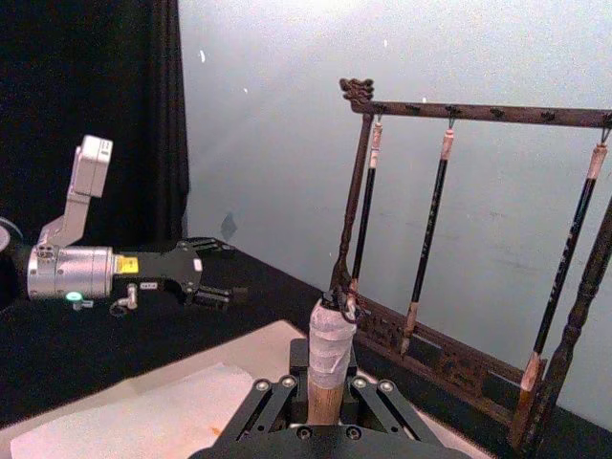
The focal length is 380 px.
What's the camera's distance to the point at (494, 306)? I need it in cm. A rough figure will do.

52 cm

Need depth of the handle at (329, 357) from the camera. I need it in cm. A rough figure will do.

12 cm

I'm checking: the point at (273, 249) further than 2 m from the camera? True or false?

false

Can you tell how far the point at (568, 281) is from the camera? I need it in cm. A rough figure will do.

45 cm

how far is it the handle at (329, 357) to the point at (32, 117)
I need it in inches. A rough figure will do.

38 in

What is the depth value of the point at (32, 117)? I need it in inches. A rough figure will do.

32 in

